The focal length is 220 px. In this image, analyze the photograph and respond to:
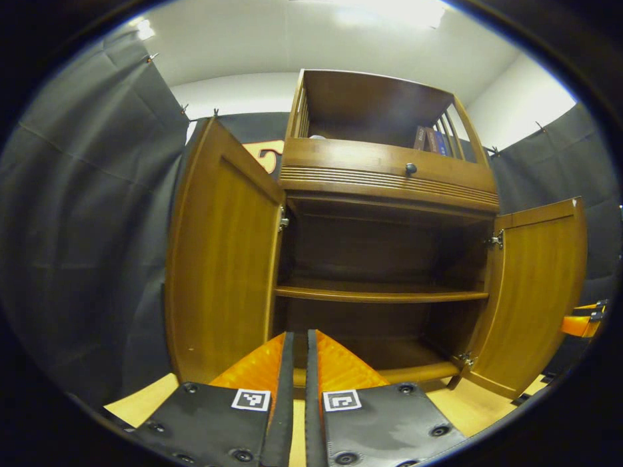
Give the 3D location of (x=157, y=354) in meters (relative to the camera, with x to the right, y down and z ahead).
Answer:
(-0.741, 0.667, 0.669)

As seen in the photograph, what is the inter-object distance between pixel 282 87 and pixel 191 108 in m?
0.653

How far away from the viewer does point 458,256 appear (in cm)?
59.0

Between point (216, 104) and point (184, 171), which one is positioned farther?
point (216, 104)

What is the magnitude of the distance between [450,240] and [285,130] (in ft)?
3.254

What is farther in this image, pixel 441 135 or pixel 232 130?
pixel 232 130

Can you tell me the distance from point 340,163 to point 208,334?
0.435 meters

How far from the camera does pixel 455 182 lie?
42.2 centimetres

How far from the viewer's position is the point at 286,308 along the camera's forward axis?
0.717 metres

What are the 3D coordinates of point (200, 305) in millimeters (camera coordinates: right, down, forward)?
(-110, 81, 180)

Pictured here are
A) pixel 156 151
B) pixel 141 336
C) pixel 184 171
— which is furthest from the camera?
pixel 156 151

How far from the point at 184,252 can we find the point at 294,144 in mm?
412

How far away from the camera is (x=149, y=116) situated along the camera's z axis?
630 millimetres

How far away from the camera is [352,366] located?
78 mm

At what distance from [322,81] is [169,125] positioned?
822 mm

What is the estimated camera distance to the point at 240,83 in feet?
3.702

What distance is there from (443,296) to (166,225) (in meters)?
1.144

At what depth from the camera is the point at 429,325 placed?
0.697 meters

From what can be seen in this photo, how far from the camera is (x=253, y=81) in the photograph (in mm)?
1142

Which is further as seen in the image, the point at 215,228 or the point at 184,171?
the point at 215,228

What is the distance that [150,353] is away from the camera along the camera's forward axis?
63.7cm

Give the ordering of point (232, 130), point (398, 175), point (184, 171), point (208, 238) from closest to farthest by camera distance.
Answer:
point (184, 171) → point (208, 238) → point (398, 175) → point (232, 130)

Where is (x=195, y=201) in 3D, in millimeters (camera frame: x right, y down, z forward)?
(-101, -32, 166)
